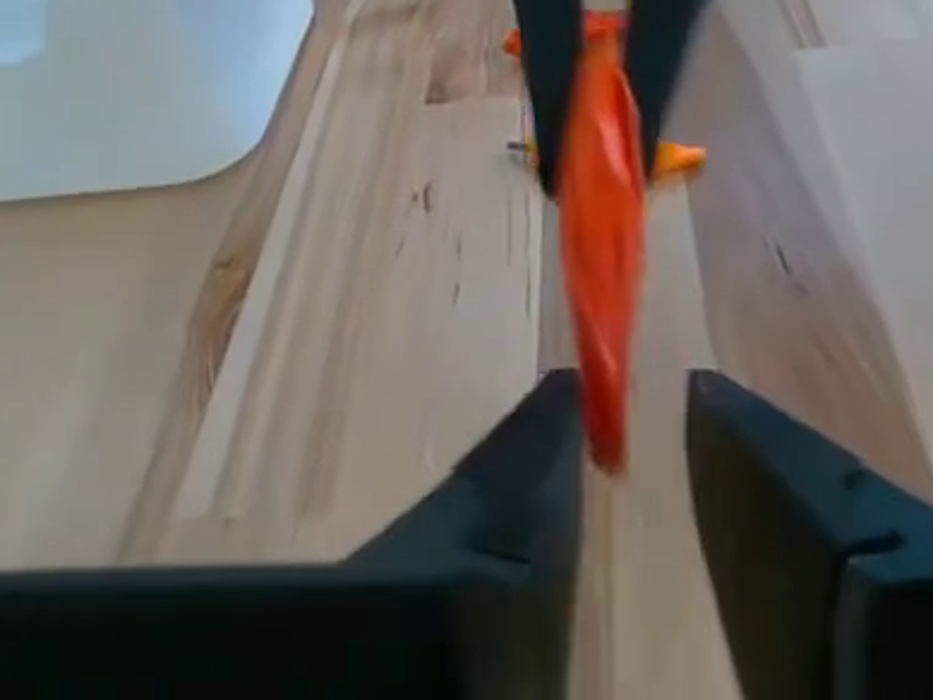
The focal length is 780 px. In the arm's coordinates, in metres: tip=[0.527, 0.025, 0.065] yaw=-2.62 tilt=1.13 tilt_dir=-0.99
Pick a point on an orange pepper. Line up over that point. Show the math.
Orange pepper: pixel (603, 152)
Where the gripper would land: (647, 400)
Gap right in the image ≈ -0.002 m
Gap up in the image ≈ 0.020 m
Image right, in the arm's axes = (cos(yaw), sin(yaw)) = (cos(-2.62), sin(-2.62)) = (-0.867, -0.498)
Image up, in the arm's axes = (-sin(yaw), cos(yaw)) = (0.498, -0.867)
Move = gap right * image right + gap up * image up = -0.002 * (-0.867, -0.498) + 0.020 * (0.498, -0.867) = (0.012, -0.016) m
Target = tip + move = (0.527, 0.025) + (0.012, -0.016) = (0.539, 0.009) m
Distance to move = sqrt(0.012^2 + (-0.016)^2) = 0.02000 m
Already lined up (within 0.02 m)? 0.02000 >= 0.02, so no
